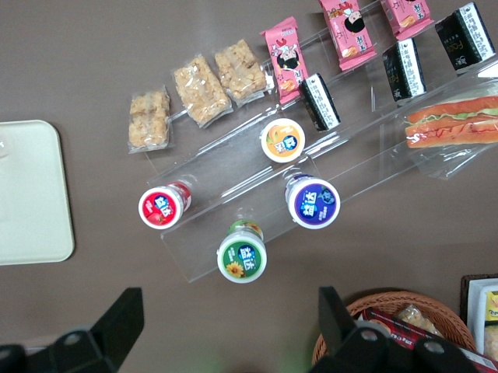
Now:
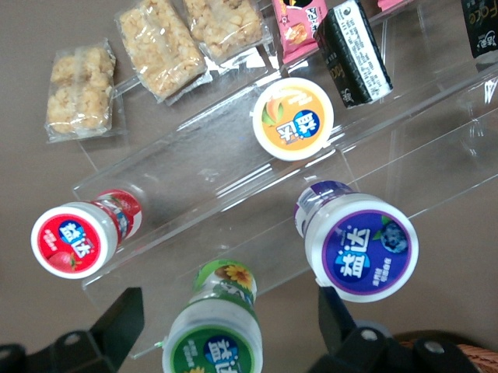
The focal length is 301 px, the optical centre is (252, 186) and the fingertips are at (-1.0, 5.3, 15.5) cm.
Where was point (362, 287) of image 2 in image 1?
[314, 220]
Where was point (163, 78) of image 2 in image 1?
[204, 112]
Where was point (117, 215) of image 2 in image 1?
[181, 195]
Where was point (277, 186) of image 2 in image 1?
[275, 177]
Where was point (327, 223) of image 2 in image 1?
[296, 189]
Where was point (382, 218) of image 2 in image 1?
[322, 187]
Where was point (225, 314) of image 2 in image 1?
[248, 237]
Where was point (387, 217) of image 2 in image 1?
[324, 187]
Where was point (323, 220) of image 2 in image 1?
[295, 188]
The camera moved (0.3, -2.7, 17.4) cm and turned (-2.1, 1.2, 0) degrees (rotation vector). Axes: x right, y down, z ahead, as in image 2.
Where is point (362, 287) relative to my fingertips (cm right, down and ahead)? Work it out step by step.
Match in image 1: (314, 220)
Lens distortion: small
Without the rotation = (314, 220) rotated by (2.1, -1.2, 0) degrees = (307, 209)
Disparity in y = 209 - 287 = -78 px
Pixels from centre = 209 - 186 = 23 px
Depth = (focal length × move down - pixels from centre × move ahead) / disparity = (301 × (-2.7) - 23 × 17.4) / (-78) = (-812.7 - 400.2) / (-78) = -1212.9 / (-78) = 15.6 cm
Right of the camera = (x - centre x) × depth / focal length = (362 - 252) × 15.6 / 301 = 5.7 cm
Down from the camera = (y - centre y) × depth / focal length = (287 - 186) × 15.6 / 301 = 5.2 cm
Offset = (right, down, depth) - fingertips = (5.7, 5.2, 15.6) - (-1.0, 5.3, 15.5) = (6.7, -0.1, 0.1) cm
If I closed now, would that point be between the fingertips? no
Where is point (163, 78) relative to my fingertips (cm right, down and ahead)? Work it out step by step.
Match in image 1: (204, 112)
Lens distortion: small
Without the rotation = (204, 112) rotated by (2.1, -1.2, 0) degrees = (197, 100)
Disparity in x = 197 - 163 = 34 px
Pixels from centre = 197 - 252 = -55 px
Depth = (focal length × move right - pixels from centre × move ahead) / disparity = (301 × 0.3 - (-55) × 17.4) / 34 = (90.3 - (-957)) / 34 = 1047.3 / 34 = 30.8 cm
Right of the camera = (x - centre x) × depth / focal length = (163 - 252) × 30.8 / 301 = -9.1 cm
Down from the camera = (y - centre y) × depth / focal length = (78 - 186) × 30.8 / 301 = -11.1 cm
Offset = (right, down, depth) - fingertips = (-9.1, -11.1, 30.8) - (-1.0, 5.3, 15.5) = (-8.1, -16.4, 15.3) cm
If I closed now, would that point be between the fingertips? no
